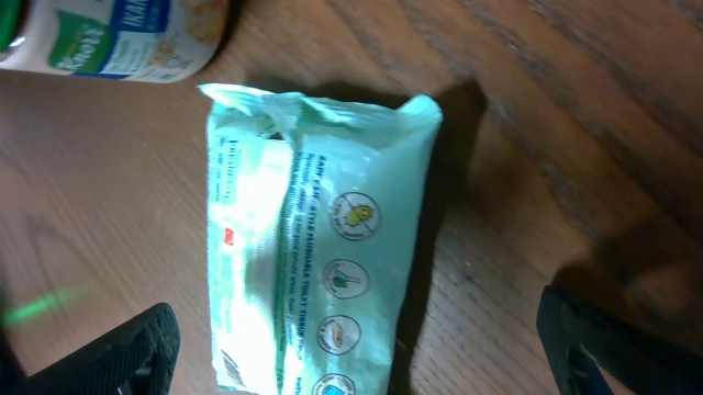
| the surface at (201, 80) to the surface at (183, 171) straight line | 41mm. |
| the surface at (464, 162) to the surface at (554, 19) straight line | 40mm. |
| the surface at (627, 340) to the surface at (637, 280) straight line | 27mm. |
